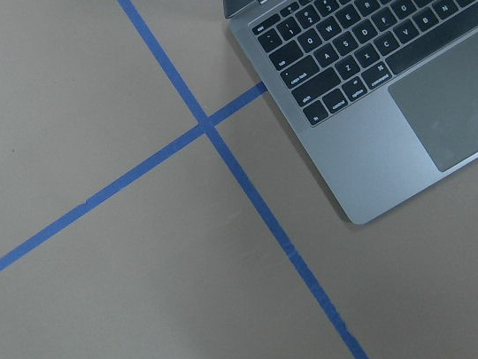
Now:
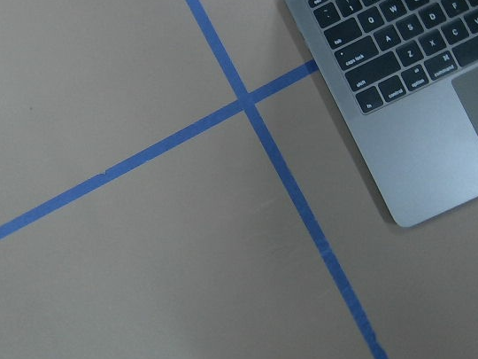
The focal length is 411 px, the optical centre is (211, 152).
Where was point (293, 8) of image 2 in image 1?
[239, 37]
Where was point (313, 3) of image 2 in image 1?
[257, 31]
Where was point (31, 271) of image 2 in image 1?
[28, 299]
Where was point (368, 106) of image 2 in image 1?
[315, 119]
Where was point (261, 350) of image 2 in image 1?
[243, 349]
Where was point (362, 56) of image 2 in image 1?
[305, 74]
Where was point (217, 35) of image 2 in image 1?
[174, 67]
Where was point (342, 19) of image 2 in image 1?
[283, 42]
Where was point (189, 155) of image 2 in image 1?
[160, 179]
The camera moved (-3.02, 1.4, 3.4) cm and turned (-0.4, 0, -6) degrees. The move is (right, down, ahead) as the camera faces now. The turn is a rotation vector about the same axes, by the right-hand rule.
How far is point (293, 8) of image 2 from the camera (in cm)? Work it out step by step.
In image 1: (239, 37)
Lens distortion: small
Without the rotation = (239, 37) rotated by (0.4, 0, 6) degrees = (251, 37)
Disparity in x = 251 − 293 = -42 px
Pixels from centre = 251 − 211 = 40 px
Depth = (focal length × move right − pixels from centre × move ahead) ÷ disparity = (411 × (-3.02) − 40 × 3.4) ÷ (-42) = (-1241.22 − 136) ÷ (-42) = -1377.22 ÷ (-42) = 32.8 cm
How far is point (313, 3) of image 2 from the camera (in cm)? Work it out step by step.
In image 1: (257, 31)
Lens distortion: small
Without the rotation = (257, 31) rotated by (0.4, 0, 6) degrees = (270, 33)
Disparity in x = 270 − 313 = -43 px
Pixels from centre = 270 − 211 = 59 px
Depth = (focal length × move right − pixels from centre × move ahead) ÷ disparity = (411 × (-3.02) − 59 × 3.4) ÷ (-43) = (-1241.22 − 200.6) ÷ (-43) = -1441.82 ÷ (-43) = 33.5 cm
